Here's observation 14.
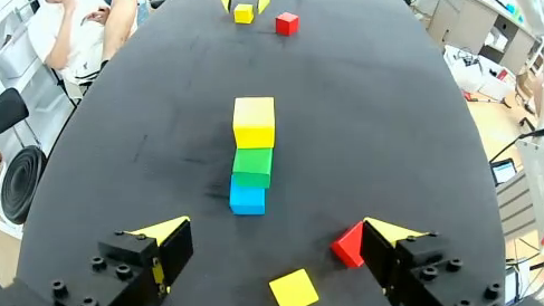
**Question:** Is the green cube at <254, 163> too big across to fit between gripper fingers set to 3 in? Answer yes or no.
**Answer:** no

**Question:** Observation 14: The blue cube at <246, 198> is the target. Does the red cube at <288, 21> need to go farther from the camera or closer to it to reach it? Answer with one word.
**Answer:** closer

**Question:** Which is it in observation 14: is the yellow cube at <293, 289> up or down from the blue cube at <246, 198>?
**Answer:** down

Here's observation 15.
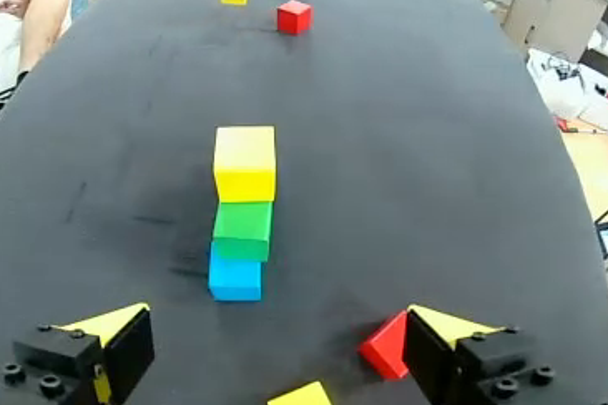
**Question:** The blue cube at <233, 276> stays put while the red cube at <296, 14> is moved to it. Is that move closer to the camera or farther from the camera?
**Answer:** closer

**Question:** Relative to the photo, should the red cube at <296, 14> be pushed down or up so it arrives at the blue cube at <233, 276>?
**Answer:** down

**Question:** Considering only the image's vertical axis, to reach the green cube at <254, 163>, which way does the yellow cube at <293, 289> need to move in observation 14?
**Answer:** up

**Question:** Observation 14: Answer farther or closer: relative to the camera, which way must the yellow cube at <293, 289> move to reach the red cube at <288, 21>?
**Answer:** farther

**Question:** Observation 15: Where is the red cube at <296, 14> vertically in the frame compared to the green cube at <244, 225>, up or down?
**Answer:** up

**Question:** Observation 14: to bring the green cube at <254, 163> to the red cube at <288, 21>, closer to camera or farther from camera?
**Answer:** farther

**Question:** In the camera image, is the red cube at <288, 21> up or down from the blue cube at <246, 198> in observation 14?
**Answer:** up

